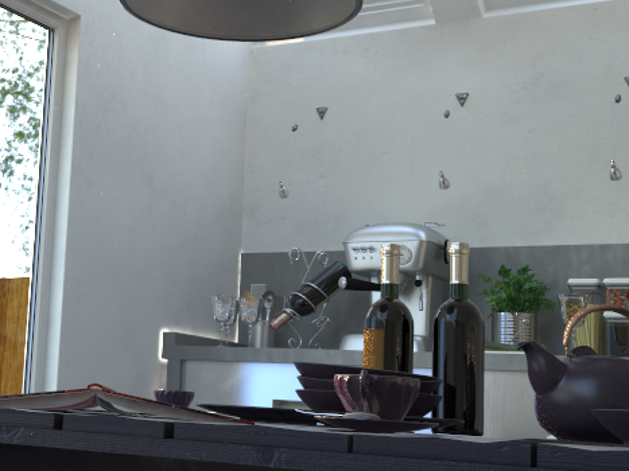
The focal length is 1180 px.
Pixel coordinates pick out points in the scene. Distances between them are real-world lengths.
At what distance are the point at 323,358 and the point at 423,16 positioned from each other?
1.54 m

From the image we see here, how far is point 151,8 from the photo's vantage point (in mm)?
2177

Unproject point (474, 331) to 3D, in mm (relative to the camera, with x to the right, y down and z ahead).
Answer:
(273, 170, 2138)

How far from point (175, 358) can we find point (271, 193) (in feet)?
3.03

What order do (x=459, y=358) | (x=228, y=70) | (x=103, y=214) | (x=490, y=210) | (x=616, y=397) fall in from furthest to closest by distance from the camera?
1. (x=228, y=70)
2. (x=490, y=210)
3. (x=103, y=214)
4. (x=459, y=358)
5. (x=616, y=397)

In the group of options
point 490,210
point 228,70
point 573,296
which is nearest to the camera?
point 573,296

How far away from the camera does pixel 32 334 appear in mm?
3770

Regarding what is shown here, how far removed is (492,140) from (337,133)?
0.63 metres

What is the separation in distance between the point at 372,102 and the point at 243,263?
0.84 meters

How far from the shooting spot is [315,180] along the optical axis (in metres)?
4.80

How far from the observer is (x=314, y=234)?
187 inches

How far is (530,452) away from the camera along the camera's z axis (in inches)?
31.8

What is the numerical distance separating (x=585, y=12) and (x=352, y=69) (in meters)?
0.91

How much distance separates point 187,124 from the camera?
4.56 metres

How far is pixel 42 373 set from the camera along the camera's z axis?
3779 mm

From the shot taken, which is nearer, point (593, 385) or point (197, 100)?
point (593, 385)

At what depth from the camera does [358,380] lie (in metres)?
1.11

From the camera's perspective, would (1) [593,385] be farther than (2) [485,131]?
No

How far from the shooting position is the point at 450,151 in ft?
15.0

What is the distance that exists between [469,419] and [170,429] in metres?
1.24

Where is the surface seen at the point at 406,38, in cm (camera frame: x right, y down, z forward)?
(35, -77, 472)

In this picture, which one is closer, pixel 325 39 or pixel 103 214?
pixel 103 214

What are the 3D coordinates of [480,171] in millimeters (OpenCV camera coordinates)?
(601, -237, 4505)
